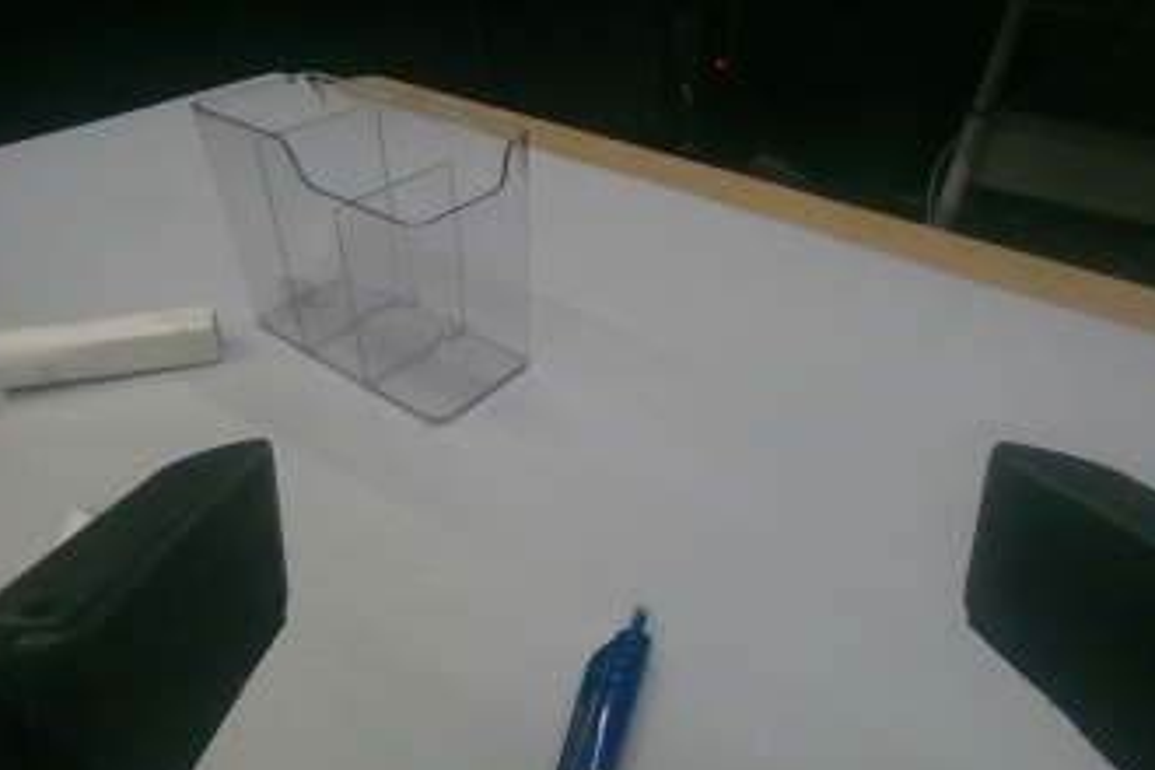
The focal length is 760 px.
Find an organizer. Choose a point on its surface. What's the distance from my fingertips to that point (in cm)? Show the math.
Where the fingertips would meet: at (598, 464), depth ≈ 11.2 cm
Organizer: at (372, 288), depth ≈ 28.0 cm
Ahead = object depth - fingertip depth = 28.0 - 11.2 = 16.8 cm
Right of the fingertips ≈ -7.0 cm
Down from the fingertips ≈ -5.5 cm
Straight-line distance = √(ahead² + right² + down²) = √(16.8² + (-7.0)² + (-5.5)²) = 19.0 cm
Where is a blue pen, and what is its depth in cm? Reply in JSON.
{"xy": [617, 663], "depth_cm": 21.1}
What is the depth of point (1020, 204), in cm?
189.2
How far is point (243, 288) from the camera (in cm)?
39.2
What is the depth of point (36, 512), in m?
0.266
